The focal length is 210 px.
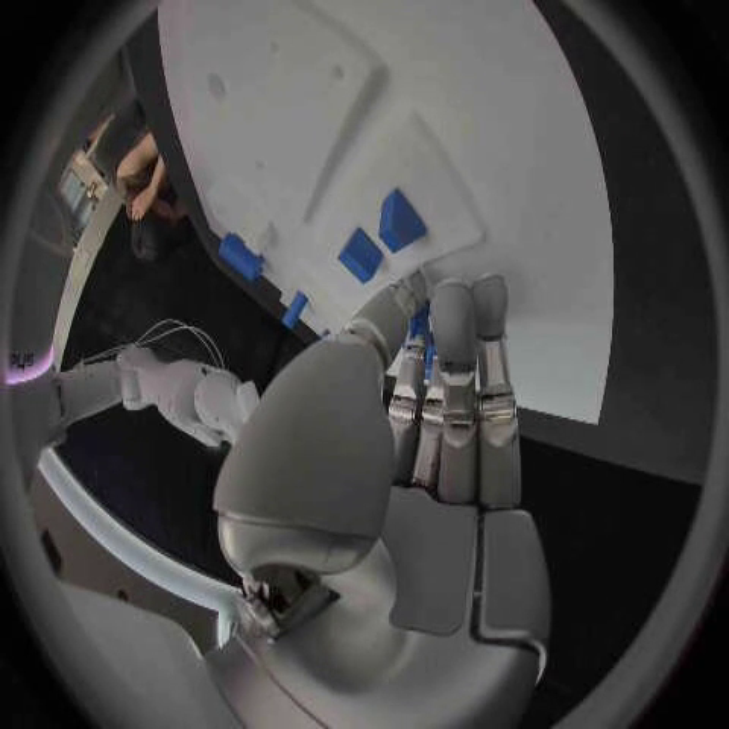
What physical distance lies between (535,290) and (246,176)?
202 mm

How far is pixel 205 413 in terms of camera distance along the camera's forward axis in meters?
0.280

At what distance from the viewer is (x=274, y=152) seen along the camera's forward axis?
0.091 meters

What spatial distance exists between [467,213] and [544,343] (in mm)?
87

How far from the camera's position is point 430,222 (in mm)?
86

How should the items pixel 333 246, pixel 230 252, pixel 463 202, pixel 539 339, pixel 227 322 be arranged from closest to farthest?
pixel 463 202, pixel 539 339, pixel 333 246, pixel 230 252, pixel 227 322

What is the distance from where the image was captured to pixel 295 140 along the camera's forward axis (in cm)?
7.9

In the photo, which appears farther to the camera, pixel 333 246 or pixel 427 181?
pixel 333 246

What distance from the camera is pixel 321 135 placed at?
0.072 metres

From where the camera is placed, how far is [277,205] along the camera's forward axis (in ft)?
0.453

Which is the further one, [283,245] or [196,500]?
[196,500]

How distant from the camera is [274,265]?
0.851 ft

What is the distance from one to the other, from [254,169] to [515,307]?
7.31 inches

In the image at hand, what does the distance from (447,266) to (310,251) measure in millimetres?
126

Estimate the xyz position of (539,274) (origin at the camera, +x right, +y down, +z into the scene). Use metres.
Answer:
(0.084, -0.035, 0.074)

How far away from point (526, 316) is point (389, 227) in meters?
0.090

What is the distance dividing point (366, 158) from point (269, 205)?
0.350 ft

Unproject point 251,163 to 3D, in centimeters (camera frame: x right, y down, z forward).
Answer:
(-7.9, -11.2, 10.4)

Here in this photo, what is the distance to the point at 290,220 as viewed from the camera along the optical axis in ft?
0.493

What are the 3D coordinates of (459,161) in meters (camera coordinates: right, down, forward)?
(0.037, -0.064, 0.061)

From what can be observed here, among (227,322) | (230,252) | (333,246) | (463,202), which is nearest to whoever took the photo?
(463,202)

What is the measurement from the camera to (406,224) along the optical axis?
0.083 meters

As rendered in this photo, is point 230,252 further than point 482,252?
Yes
